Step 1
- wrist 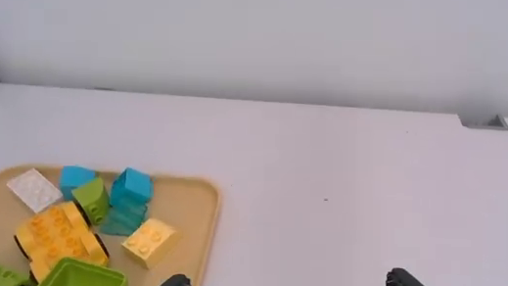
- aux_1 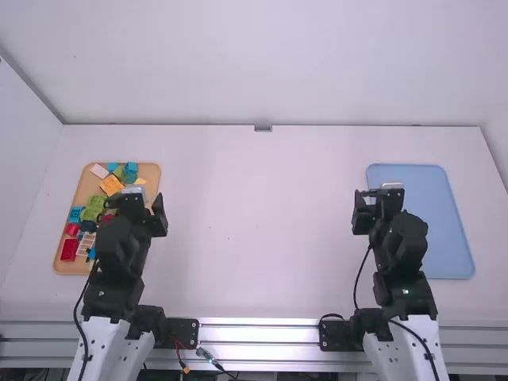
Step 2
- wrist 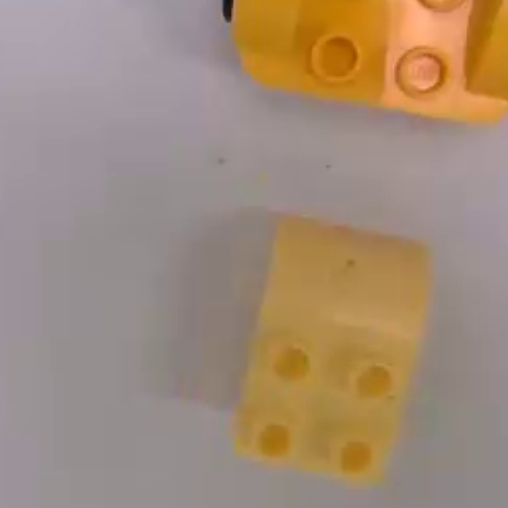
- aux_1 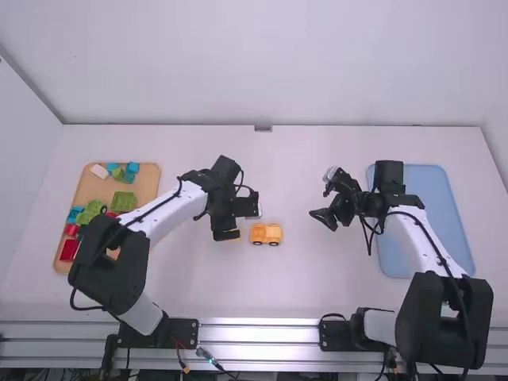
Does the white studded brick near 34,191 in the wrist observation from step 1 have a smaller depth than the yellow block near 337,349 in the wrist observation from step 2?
No.
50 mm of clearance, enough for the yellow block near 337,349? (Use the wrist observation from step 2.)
Yes.
